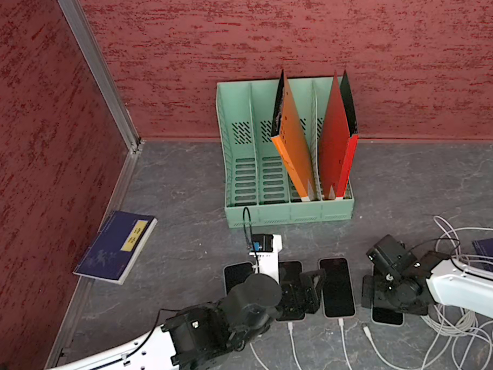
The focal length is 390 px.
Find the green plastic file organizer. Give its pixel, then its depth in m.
(260, 189), 1.112 m
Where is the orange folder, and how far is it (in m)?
(289, 140), 0.858 m
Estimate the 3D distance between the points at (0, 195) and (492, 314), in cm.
85.9
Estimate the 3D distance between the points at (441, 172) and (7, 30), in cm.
109.4
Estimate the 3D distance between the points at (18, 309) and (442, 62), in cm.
113.3
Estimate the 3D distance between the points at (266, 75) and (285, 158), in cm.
32.5
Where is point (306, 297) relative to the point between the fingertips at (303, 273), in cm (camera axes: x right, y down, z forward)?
0.4, 1.7, -9.6
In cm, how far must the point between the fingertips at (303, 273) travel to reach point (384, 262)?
15.6
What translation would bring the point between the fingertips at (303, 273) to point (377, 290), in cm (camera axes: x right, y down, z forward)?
15.6, 5.4, 6.7
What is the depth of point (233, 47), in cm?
101.6
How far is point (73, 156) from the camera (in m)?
0.95
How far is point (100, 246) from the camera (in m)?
0.99
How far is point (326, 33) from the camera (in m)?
0.98
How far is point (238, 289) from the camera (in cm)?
54.1
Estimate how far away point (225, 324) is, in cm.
55.4
